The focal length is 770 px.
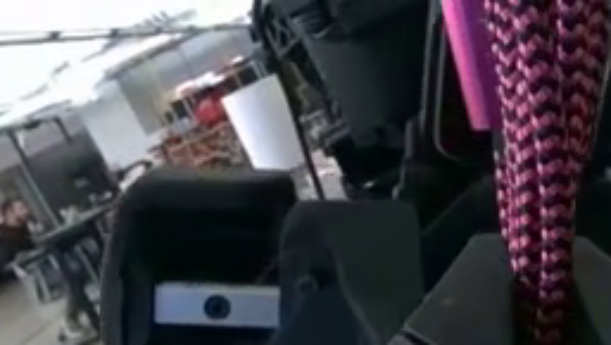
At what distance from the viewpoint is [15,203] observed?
17.835ft

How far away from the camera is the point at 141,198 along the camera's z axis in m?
0.186

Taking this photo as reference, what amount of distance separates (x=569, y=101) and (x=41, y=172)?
219.62 inches

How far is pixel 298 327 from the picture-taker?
0.174 m

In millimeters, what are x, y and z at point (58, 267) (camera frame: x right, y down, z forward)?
(-1584, 624, 5534)

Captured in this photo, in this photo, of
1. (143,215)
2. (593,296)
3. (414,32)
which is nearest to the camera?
(593,296)

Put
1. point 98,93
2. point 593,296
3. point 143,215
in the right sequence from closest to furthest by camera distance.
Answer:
point 593,296 → point 143,215 → point 98,93

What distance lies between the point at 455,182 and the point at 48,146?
5433mm

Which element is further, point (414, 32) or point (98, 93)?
point (98, 93)

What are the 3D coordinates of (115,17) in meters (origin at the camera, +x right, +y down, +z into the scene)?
(-1.128, -0.953, 5.030)

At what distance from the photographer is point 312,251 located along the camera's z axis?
0.172m

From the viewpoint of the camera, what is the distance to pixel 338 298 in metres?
0.171

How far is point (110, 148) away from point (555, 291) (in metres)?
5.393

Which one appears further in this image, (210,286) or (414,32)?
(414,32)

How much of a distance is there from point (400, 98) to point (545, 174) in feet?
0.552

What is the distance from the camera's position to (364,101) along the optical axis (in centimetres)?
25.8

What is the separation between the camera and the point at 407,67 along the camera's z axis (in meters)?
0.248

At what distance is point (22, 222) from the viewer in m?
5.451

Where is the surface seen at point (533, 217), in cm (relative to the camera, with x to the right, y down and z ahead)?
(2.6, 0.5, 8.6)

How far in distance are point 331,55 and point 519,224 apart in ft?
0.582

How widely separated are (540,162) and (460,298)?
0.018 metres

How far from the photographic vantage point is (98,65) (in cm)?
517.6

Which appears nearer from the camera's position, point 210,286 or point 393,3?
point 210,286
